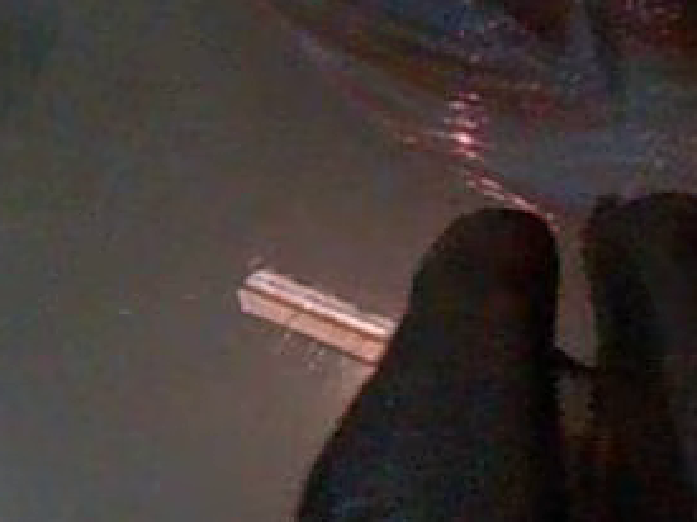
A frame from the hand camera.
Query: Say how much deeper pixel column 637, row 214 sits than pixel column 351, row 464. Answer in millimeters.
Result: 22 mm
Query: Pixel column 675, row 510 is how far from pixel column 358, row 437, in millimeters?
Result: 20 mm
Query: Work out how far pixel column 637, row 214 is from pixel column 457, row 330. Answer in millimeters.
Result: 25 mm
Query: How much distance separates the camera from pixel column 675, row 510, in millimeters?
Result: 62 mm
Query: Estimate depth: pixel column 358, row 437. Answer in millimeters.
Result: 68 mm
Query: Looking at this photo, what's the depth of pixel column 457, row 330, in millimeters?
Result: 72 mm
